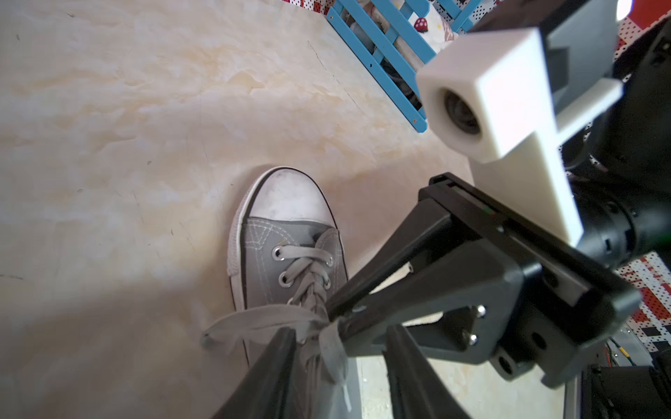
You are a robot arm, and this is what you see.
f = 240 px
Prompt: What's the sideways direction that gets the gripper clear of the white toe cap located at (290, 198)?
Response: Right

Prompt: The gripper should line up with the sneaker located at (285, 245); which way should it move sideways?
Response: Left

